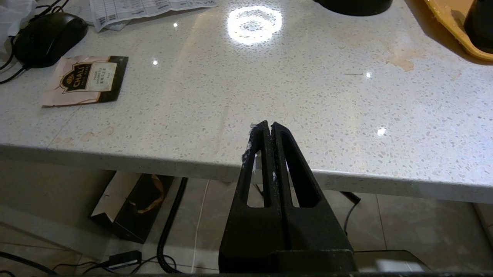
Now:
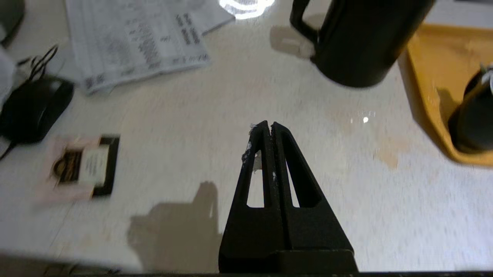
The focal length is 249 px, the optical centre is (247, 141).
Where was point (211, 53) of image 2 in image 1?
[218, 0]
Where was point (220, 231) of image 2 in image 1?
[227, 123]
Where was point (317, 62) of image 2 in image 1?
[319, 1]
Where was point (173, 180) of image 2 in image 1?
[179, 86]
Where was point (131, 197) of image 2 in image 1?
[137, 101]
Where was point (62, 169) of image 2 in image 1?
[71, 81]
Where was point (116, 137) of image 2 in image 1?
[125, 57]
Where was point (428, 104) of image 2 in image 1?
[439, 14]
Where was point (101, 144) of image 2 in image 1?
[109, 61]
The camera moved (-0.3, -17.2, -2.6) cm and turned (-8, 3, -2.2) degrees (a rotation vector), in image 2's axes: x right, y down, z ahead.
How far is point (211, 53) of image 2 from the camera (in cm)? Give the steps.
Match in image 1: (218, 0)
Lens distortion: small
Without the rotation = (218, 0) rotated by (8, -3, 2.2) degrees = (208, -53)
Parallax in y = -53 − 53 = -106 px
Pixels from centre = -53 − 141 = -194 px
Depth = (focal length × move down − pixels from centre × move ahead) / parallax = (249 × (-17.2) − (-194) × (-2.6)) / (-106) = (-4282.8 − 504.4) / (-106) = -4787.2 / (-106) = 45.2 cm
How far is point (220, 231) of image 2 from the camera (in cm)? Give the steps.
Match in image 1: (227, 123)
Lens distortion: small
Without the rotation = (227, 123) rotated by (8, -3, 2.2) degrees = (215, 86)
Parallax in y = 86 − 231 = -145 px
Pixels from centre = 86 − 141 = -55 px
Depth = (focal length × move down − pixels from centre × move ahead) / parallax = (249 × (-17.2) − (-55) × (-2.6)) / (-145) = (-4282.8 − 143) / (-145) = -4425.8 / (-145) = 30.5 cm
